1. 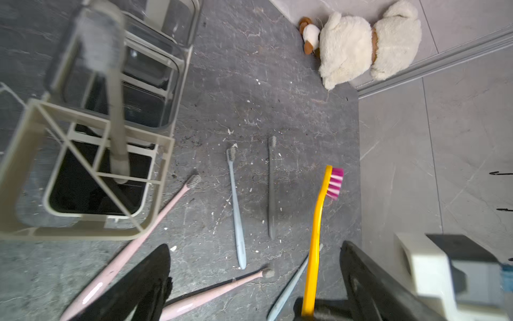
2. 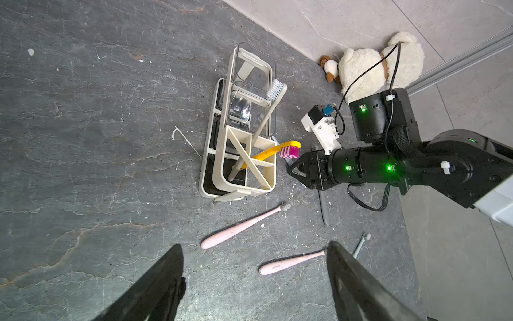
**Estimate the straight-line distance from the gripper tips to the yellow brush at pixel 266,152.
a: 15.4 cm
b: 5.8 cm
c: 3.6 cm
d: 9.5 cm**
a: 15.4 cm

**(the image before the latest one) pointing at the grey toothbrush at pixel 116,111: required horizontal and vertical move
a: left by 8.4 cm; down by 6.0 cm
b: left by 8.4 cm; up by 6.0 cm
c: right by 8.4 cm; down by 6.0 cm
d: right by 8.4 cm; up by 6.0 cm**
b: left by 8.4 cm; up by 6.0 cm

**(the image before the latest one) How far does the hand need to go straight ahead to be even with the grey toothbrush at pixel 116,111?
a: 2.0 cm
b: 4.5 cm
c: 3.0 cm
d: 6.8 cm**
b: 4.5 cm

